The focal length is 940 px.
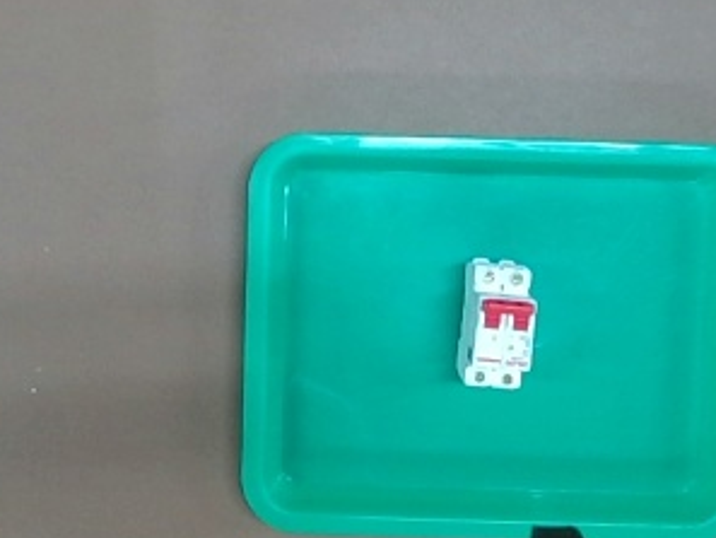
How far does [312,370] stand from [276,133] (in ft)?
0.53

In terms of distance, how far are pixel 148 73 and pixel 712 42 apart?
379mm

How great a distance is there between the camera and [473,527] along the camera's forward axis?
2.077 feet

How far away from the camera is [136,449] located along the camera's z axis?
64.7 centimetres

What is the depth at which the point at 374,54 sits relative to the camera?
24.39 inches

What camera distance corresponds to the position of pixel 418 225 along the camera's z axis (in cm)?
63.4

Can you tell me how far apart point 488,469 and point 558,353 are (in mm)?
93

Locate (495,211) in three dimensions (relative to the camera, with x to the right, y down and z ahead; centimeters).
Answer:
(9.2, -4.0, 63.4)

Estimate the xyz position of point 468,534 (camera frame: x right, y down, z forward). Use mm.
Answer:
(73, 175, 634)

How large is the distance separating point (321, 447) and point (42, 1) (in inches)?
14.10

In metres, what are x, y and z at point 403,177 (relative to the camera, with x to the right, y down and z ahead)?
(0.030, -0.062, 0.630)

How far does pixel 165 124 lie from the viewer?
0.62 metres

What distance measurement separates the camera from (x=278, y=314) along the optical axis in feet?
2.06

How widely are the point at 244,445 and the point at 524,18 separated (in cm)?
34.0

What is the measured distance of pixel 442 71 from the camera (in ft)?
2.04

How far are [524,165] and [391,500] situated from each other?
24.2 centimetres

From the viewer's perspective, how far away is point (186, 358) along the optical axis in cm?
64.0

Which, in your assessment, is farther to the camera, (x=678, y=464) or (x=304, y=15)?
(x=678, y=464)

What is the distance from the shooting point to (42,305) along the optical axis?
634 millimetres
